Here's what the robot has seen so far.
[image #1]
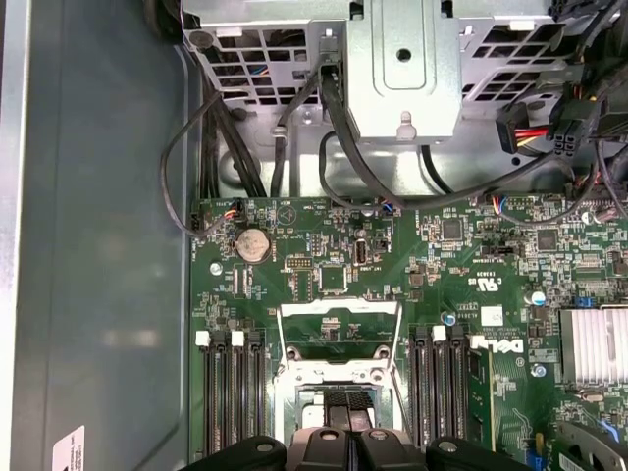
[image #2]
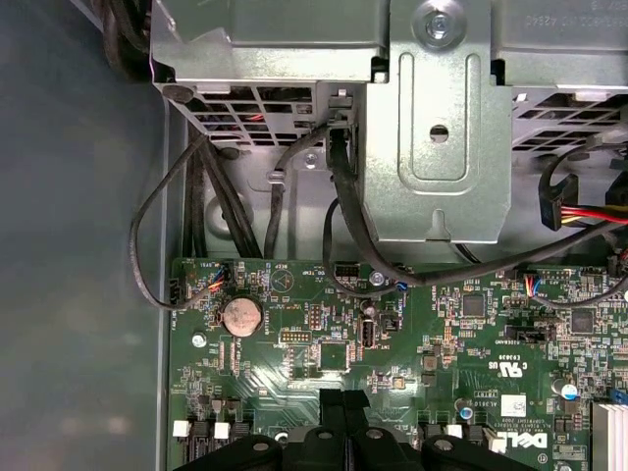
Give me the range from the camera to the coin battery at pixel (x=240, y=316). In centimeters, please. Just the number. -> 20.2
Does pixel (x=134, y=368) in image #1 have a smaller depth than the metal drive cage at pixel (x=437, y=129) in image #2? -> No.
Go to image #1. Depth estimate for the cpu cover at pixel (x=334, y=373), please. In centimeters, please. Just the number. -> 22.8
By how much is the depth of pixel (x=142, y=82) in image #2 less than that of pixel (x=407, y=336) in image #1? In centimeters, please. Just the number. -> 6.7
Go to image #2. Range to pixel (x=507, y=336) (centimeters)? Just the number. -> 20.4
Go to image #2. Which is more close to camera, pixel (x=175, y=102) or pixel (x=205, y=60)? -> pixel (x=205, y=60)
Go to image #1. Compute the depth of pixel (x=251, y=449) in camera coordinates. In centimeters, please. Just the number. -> 9.6
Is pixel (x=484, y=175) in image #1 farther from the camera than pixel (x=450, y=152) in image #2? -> Yes.
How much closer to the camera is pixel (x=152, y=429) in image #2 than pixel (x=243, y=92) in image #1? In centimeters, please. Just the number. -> 3.9
